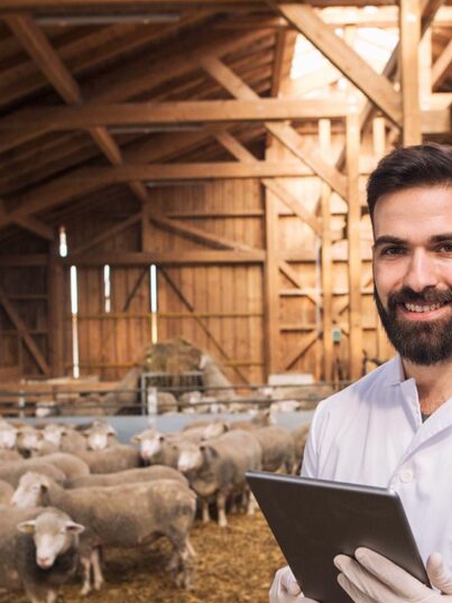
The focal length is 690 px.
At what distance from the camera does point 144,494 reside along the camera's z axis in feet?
16.9

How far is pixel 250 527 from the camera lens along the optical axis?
687cm

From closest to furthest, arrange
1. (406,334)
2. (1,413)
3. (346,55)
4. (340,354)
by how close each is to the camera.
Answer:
(406,334)
(346,55)
(1,413)
(340,354)

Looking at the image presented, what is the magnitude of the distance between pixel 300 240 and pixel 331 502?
60.7 feet

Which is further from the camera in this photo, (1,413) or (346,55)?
(1,413)

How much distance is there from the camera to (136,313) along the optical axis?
63.5ft

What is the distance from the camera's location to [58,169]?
598 inches

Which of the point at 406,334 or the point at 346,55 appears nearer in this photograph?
the point at 406,334

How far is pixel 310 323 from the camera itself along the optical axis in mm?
19240

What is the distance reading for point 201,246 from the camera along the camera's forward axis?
1957 cm

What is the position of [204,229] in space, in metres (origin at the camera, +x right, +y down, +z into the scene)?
(-0.61, -2.03, 19.60)

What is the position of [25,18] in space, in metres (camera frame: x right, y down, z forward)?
(-2.11, -2.97, 7.26)

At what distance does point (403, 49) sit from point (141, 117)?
16.0 feet

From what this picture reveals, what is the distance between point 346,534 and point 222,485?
5742mm

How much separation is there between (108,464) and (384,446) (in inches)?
227

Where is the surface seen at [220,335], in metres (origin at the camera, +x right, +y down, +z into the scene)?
(-0.17, 0.97, 19.46)

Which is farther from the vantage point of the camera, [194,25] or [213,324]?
[213,324]

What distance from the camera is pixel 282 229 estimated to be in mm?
19481

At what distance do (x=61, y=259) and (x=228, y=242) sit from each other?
185 inches

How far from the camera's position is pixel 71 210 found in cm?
1922

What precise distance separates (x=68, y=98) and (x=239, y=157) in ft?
24.0

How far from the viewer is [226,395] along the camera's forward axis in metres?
13.5

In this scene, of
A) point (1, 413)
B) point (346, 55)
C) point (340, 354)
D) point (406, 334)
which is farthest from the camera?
point (340, 354)
